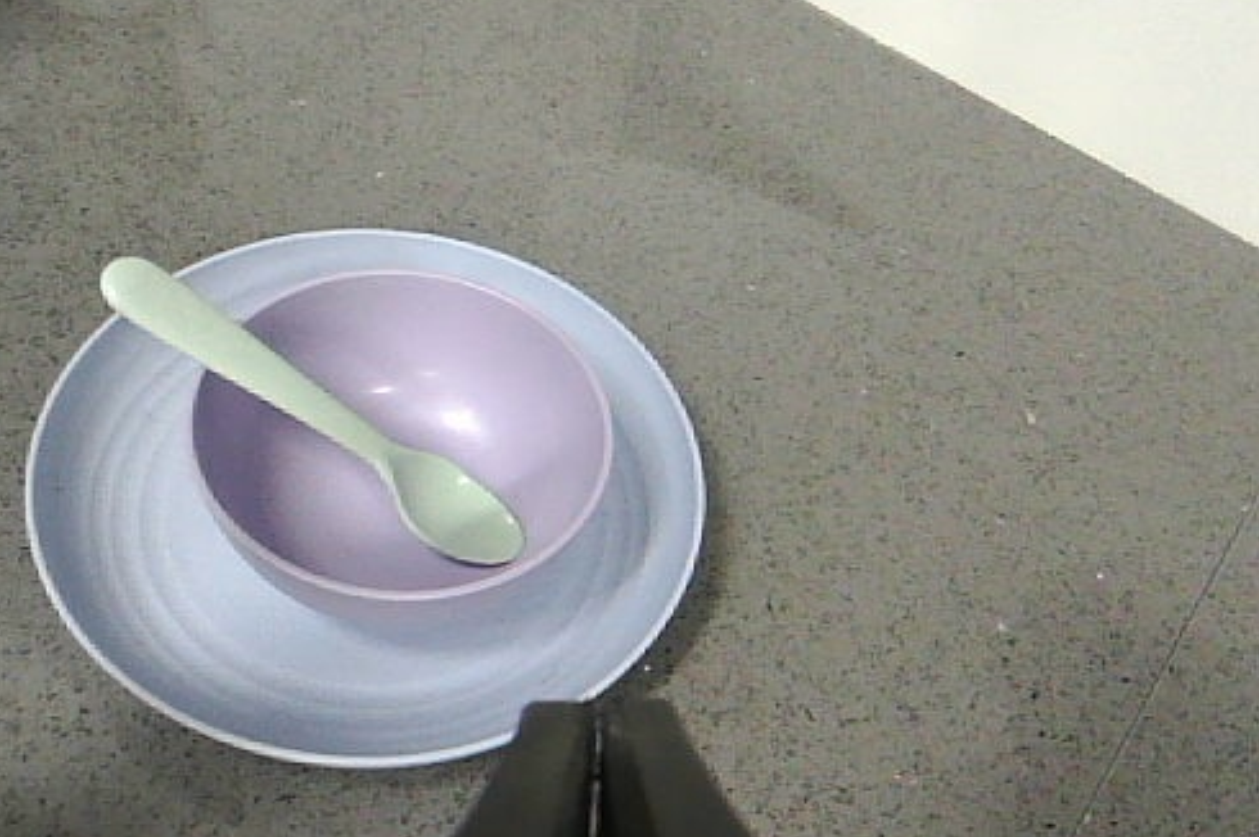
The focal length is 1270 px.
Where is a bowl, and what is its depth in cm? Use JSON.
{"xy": [440, 360], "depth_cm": 45.6}
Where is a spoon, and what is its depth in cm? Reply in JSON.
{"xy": [445, 504], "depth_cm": 42.9}
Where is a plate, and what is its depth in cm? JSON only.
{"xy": [271, 676], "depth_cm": 38.6}
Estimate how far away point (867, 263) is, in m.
0.565
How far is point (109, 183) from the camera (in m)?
0.520
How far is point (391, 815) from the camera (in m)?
0.375
